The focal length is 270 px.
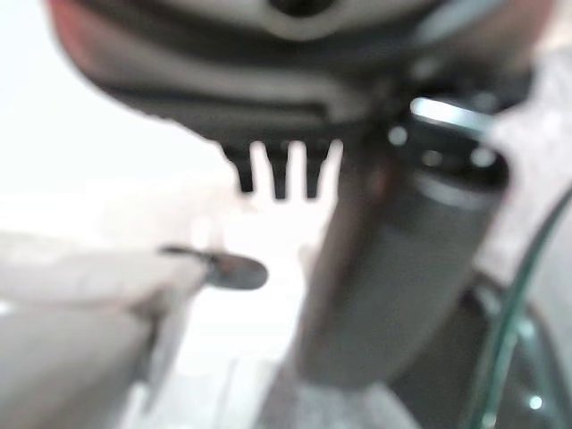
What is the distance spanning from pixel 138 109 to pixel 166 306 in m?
0.139

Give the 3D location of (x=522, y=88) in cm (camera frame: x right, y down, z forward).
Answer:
(4.3, -2.6, 5.2)

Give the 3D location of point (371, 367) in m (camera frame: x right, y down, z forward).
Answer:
(0.023, 0.045, 0.084)

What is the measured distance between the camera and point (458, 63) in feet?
0.155

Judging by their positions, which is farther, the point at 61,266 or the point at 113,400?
the point at 61,266

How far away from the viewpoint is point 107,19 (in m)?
0.039

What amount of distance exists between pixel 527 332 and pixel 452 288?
109 mm

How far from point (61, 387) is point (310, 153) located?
133mm

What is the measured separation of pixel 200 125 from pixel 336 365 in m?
0.083

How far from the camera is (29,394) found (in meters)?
0.077

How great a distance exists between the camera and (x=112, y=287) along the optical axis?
0.485 feet

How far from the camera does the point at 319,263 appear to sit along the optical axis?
3.41 inches

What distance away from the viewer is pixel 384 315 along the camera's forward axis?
71mm

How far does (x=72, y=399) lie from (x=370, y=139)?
0.121 metres

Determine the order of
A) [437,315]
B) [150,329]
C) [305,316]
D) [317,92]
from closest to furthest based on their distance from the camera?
[317,92]
[437,315]
[305,316]
[150,329]

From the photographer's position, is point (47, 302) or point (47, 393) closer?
point (47, 393)

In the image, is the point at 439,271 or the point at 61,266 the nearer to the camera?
the point at 439,271

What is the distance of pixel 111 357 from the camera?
0.359ft

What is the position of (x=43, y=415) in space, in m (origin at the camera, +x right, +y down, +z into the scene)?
(-0.073, 0.055, 0.076)

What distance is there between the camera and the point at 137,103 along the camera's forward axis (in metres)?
0.052

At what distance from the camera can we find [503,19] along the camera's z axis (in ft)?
0.134

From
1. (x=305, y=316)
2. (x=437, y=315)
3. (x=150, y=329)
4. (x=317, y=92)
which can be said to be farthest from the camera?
(x=150, y=329)

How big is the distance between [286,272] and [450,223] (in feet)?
1.512
